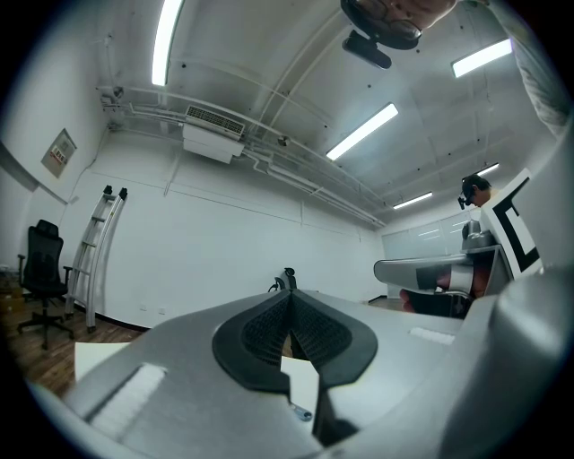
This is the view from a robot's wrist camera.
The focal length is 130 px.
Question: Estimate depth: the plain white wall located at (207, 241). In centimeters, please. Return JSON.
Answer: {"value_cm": 840}

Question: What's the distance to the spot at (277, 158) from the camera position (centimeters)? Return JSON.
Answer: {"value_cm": 1186}

